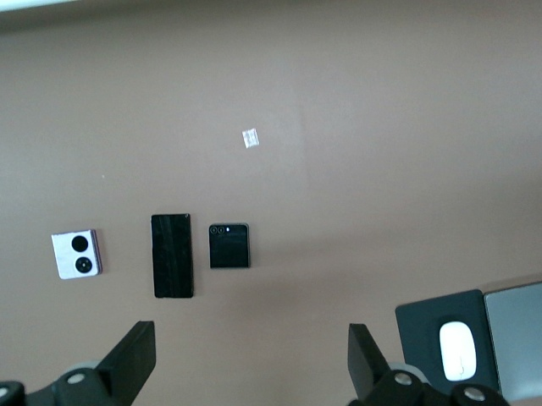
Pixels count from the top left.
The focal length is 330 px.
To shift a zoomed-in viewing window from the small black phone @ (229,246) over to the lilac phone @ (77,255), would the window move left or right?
left
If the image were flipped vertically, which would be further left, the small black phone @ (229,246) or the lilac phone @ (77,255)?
the lilac phone
